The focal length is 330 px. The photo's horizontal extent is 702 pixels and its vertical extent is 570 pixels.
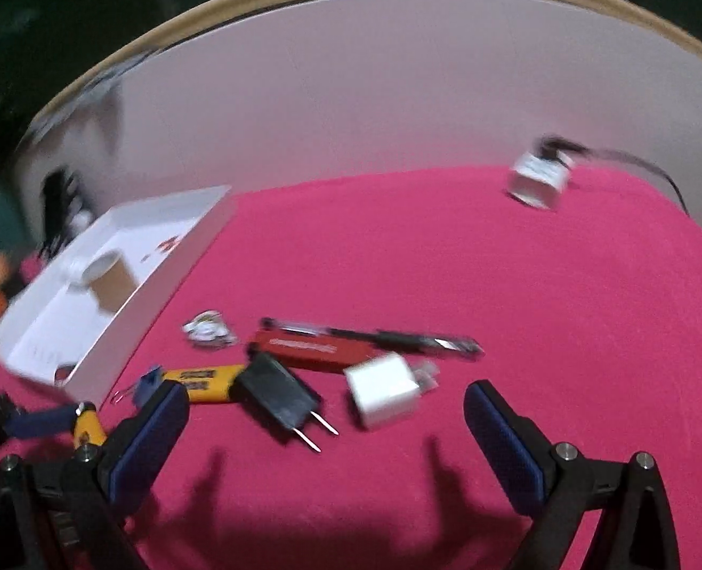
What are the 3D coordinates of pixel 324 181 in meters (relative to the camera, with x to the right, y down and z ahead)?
(-0.034, -0.138, 0.425)

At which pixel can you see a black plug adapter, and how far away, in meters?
[279, 397], 0.154 meters

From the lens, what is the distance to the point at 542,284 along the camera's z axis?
0.217m

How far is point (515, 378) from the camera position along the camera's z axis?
16.6cm

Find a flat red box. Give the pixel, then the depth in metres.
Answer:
(313, 349), 0.192 metres

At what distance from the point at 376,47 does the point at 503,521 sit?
441mm

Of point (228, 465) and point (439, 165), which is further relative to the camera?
point (439, 165)

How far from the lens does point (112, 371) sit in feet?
0.644

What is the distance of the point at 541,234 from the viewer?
263mm

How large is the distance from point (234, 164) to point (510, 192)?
0.360m

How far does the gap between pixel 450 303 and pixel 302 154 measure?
296 mm

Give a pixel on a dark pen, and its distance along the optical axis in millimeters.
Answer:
[382, 339], 195 millimeters

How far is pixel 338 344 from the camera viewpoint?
19.2 centimetres

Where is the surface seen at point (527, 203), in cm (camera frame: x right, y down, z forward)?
(18.7, -8.5, 30.2)

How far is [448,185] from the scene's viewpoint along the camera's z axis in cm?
36.3

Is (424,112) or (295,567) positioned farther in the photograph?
(424,112)

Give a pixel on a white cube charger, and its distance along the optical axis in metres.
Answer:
[385,389], 0.147 metres

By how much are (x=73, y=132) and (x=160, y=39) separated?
9.21 inches

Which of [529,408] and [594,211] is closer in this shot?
[529,408]

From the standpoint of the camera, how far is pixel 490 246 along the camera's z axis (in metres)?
0.262

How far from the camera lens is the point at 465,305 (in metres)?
0.216
